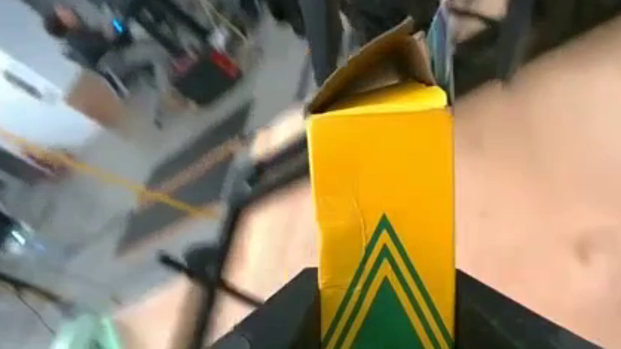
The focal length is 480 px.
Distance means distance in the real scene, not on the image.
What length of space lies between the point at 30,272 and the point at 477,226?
3879mm

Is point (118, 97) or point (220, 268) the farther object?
point (118, 97)

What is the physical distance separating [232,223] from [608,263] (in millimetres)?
521

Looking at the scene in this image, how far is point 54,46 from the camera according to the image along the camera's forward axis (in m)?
4.720

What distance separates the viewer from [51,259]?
3.937 metres

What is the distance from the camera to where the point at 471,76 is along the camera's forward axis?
19.77 inches

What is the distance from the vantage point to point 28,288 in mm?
3445

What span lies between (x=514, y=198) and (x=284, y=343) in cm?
36.6

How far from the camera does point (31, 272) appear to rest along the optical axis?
11.687 feet

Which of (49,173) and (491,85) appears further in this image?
(49,173)

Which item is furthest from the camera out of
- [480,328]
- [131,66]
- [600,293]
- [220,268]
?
[131,66]

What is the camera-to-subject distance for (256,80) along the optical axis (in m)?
3.621

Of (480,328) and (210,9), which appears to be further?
(210,9)

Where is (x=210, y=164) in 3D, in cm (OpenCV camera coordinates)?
(-67.5, -6.6, 333.3)

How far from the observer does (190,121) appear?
4.242m

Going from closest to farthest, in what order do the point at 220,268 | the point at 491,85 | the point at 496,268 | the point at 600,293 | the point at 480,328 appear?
the point at 480,328, the point at 600,293, the point at 496,268, the point at 491,85, the point at 220,268

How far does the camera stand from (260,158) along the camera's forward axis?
0.760 m

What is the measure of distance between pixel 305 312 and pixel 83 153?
18.201ft

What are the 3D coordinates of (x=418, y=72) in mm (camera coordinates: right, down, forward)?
(23, -22, 103)

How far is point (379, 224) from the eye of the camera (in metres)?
0.086

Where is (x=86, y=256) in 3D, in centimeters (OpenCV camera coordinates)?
(-185.0, 68.4, 405.9)

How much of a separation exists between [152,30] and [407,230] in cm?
457.5

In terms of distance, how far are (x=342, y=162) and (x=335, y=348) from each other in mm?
34
